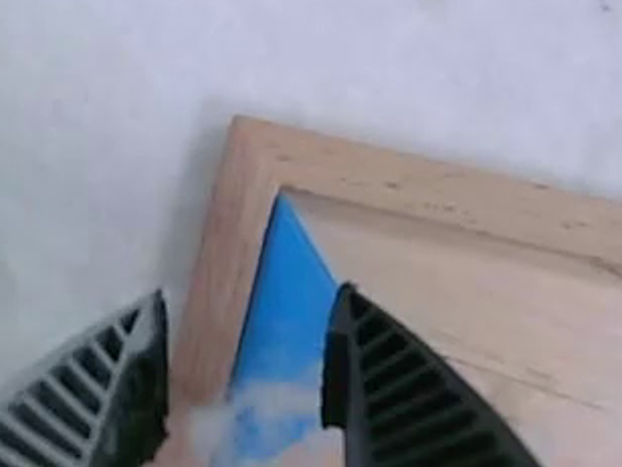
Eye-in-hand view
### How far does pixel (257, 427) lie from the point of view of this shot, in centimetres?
14.5 centimetres

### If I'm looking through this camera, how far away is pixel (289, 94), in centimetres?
15.1 centimetres

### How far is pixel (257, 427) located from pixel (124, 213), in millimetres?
40 millimetres

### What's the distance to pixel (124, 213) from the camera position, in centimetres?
14.9 centimetres

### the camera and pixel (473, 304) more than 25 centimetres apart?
nope

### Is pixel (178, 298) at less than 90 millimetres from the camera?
nope

